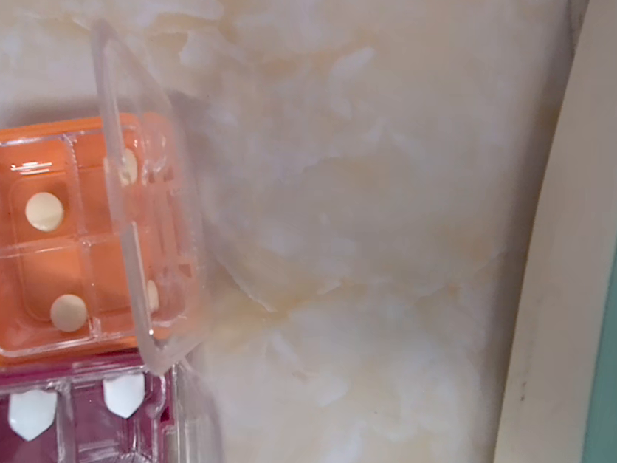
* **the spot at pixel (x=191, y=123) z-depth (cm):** 17.6
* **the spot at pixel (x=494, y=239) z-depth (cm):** 20.6
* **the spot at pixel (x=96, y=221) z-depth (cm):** 15.3
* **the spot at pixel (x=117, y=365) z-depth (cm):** 14.5
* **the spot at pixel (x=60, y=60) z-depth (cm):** 16.5
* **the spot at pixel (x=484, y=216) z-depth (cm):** 20.5
